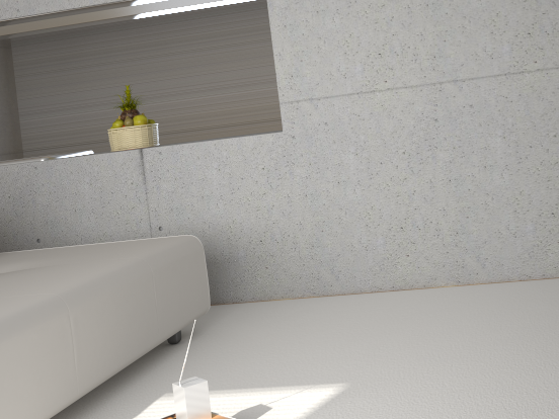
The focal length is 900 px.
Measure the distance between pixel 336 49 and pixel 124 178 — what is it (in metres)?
1.60

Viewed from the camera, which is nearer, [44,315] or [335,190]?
[44,315]

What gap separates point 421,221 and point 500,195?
1.59 feet

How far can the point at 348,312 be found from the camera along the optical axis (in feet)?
16.4

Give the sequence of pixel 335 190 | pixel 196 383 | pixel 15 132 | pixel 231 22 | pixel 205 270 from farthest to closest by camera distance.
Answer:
pixel 15 132, pixel 231 22, pixel 335 190, pixel 205 270, pixel 196 383

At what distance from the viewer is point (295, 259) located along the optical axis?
18.2 ft

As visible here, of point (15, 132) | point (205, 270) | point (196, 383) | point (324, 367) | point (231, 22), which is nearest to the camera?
point (196, 383)

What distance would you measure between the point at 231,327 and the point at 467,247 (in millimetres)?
1426

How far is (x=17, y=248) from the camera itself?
606cm

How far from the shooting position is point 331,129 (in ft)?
17.6

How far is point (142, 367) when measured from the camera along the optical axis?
4.43 metres

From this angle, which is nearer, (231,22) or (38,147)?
(231,22)

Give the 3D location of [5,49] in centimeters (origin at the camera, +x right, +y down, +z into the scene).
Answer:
(-316, -185, 1037)

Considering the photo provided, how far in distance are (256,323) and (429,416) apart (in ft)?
6.37

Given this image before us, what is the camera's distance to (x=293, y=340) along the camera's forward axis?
4.54 m

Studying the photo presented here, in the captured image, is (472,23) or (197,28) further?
(197,28)

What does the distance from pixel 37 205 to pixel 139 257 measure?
6.01 ft

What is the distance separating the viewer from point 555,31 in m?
4.93

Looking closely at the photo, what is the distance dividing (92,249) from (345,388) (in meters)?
1.87

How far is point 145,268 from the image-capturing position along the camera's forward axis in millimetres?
4334

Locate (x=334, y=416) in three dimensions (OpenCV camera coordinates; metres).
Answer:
(0.20, 0.74, 3.35)

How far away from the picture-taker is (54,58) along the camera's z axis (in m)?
10.4

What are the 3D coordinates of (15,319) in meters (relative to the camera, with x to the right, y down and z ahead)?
(-0.94, 0.38, 3.34)
